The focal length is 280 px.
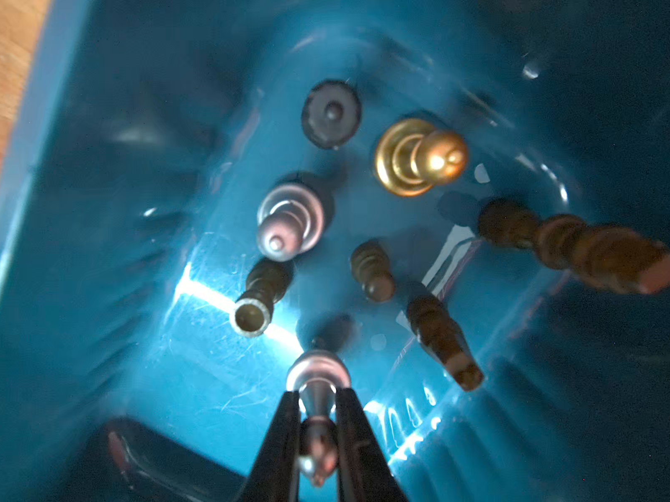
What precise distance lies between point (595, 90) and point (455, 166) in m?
0.044

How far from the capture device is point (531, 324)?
0.408 feet

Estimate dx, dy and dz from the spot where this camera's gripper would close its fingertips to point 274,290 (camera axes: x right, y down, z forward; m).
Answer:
(-0.018, -0.035, 0.009)

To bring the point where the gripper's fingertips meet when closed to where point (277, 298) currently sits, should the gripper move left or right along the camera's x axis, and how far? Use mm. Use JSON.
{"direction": "left", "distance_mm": 18}

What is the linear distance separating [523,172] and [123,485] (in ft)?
0.731

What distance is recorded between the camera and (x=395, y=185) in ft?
0.334

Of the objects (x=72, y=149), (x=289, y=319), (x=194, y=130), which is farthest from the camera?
(x=289, y=319)

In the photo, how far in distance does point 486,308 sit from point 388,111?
3.44 inches

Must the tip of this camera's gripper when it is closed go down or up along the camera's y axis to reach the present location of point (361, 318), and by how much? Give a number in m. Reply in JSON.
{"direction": "up", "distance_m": 0.021}

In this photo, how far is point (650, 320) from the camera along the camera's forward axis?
9.2cm

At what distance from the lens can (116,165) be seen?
0.211ft

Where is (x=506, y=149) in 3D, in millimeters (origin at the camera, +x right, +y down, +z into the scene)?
(64, -36, 109)

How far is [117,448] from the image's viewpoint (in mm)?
134

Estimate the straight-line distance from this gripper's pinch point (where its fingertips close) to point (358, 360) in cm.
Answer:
3.9

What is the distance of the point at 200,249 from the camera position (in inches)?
4.50

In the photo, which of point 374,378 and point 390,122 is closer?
point 390,122

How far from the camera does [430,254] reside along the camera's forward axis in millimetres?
120

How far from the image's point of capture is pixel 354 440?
0.233 feet

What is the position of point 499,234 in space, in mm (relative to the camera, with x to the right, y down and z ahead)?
(60, -6, 107)

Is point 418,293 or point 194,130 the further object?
point 418,293

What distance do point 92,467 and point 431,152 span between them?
0.617 ft

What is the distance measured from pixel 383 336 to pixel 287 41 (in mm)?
116

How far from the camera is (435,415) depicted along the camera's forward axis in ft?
0.461

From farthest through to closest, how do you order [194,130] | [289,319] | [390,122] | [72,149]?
[289,319]
[390,122]
[194,130]
[72,149]

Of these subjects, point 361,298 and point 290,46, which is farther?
point 361,298

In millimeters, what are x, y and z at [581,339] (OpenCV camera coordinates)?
(87, 29, 106)

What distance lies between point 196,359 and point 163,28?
12.0 centimetres
